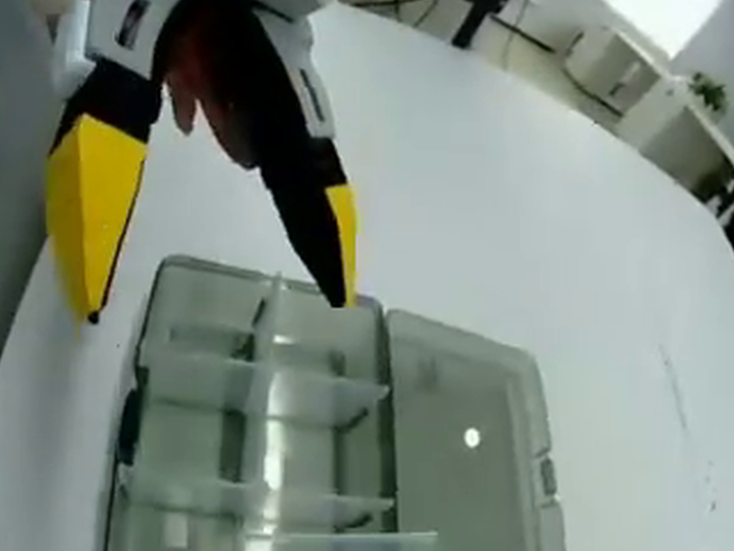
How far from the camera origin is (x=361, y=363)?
0.257 meters

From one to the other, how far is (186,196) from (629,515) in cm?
39.8

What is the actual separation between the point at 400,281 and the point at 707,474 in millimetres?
379

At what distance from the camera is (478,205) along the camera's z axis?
17.62 inches

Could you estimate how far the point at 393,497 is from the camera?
193 mm

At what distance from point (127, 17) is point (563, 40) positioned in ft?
16.151

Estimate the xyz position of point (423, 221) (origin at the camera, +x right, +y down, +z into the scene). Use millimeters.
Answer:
(45, -45, 394)

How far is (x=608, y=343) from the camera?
0.414 m

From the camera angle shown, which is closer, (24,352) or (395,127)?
(24,352)

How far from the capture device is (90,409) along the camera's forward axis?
0.202 metres

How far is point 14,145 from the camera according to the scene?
0.776 feet

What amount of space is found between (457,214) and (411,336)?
7.29 inches

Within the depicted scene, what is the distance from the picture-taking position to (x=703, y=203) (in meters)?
3.360

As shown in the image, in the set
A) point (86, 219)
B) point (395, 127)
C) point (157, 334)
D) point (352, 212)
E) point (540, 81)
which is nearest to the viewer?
point (86, 219)

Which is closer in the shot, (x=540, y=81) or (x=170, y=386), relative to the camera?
(x=170, y=386)

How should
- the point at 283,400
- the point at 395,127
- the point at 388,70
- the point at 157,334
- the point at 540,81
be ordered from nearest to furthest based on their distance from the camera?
the point at 283,400
the point at 157,334
the point at 395,127
the point at 388,70
the point at 540,81

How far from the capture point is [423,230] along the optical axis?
1.269 ft

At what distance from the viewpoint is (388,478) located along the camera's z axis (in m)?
0.201

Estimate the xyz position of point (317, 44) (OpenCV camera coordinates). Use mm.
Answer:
(-54, -284, 542)

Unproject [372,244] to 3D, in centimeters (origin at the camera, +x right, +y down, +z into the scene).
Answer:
(0.4, -2.3, 35.1)

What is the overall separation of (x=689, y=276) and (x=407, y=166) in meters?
0.508

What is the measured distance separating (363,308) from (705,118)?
3.777 m

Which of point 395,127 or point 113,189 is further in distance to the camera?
point 395,127
